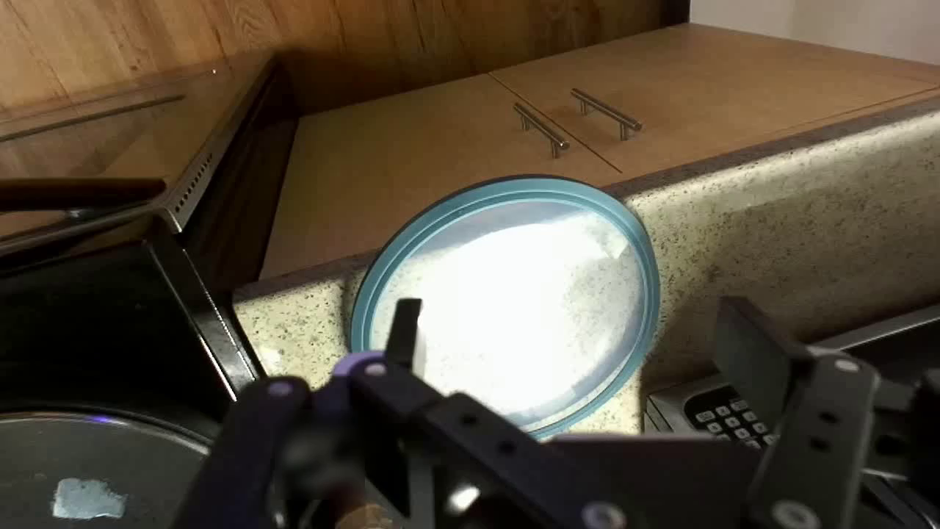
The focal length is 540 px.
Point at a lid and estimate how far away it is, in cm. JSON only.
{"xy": [523, 259], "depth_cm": 47.8}
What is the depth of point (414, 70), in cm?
124.3
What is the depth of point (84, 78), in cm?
111.3
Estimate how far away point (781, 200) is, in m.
0.490
